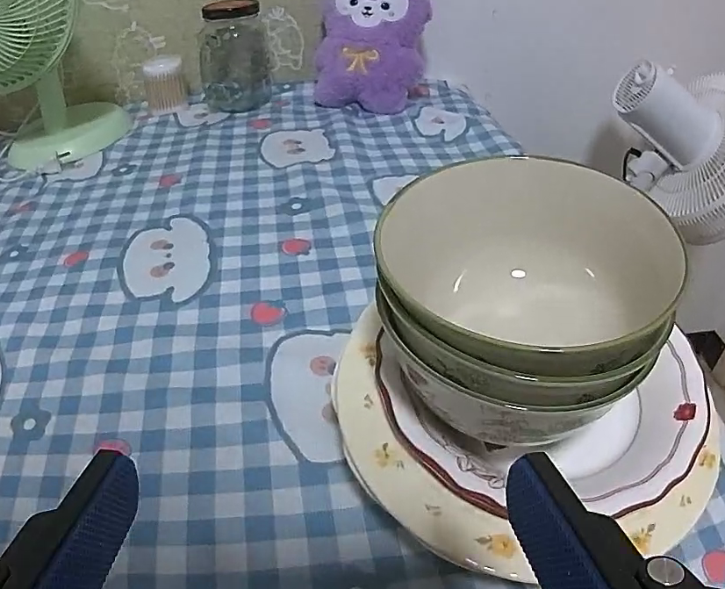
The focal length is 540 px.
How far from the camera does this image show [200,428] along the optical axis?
0.28 metres

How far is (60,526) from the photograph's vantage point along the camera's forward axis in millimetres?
76

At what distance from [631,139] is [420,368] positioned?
0.87 metres

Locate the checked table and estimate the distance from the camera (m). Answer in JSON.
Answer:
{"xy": [168, 379], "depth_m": 0.309}

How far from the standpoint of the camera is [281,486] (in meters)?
0.26

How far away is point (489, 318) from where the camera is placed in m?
0.24

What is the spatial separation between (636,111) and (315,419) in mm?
623

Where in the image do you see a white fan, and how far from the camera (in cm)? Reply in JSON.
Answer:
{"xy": [712, 160], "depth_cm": 63.6}

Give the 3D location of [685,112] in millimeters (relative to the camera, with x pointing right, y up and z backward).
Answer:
(449, 252, -623)

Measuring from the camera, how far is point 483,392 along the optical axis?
177 mm

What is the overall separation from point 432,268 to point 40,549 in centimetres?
19.0

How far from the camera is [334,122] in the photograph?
596 millimetres

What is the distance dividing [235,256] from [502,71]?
563 millimetres

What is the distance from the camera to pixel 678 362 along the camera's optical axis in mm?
257

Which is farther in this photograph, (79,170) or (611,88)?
(611,88)

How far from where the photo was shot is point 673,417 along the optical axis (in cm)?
23.4

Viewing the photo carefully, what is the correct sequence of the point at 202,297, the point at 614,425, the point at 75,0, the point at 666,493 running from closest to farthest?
the point at 666,493 < the point at 614,425 < the point at 202,297 < the point at 75,0

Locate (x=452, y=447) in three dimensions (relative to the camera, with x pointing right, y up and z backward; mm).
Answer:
(39, -64, -222)

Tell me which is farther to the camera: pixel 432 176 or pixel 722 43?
pixel 722 43
